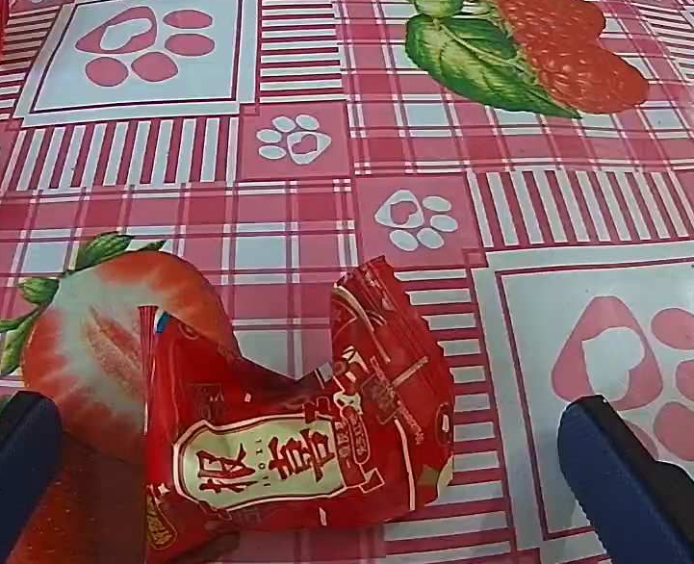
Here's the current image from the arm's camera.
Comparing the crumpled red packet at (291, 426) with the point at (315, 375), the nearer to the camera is the crumpled red packet at (291, 426).
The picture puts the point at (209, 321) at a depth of 5.0 in.
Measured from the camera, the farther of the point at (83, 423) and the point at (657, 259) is the point at (657, 259).
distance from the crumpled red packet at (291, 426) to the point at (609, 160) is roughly 4.8 in
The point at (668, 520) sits 2.7 in from the camera.
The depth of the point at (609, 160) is 6.2 in.
